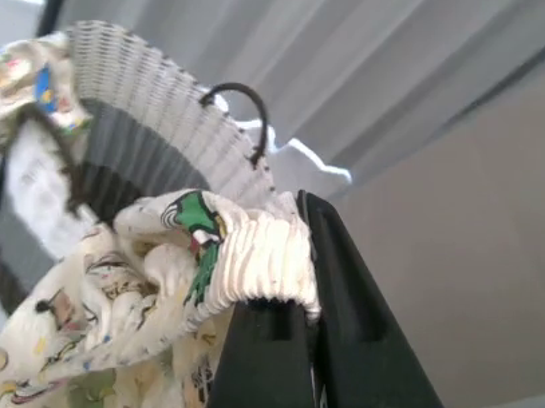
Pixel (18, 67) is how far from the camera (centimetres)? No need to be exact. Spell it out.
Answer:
Forty-six centimetres
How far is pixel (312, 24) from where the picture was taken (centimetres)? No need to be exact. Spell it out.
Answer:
One hundred twenty-three centimetres
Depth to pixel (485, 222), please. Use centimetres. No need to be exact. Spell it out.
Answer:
One hundred eight centimetres
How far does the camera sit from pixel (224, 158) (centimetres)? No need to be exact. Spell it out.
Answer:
Seventy-five centimetres
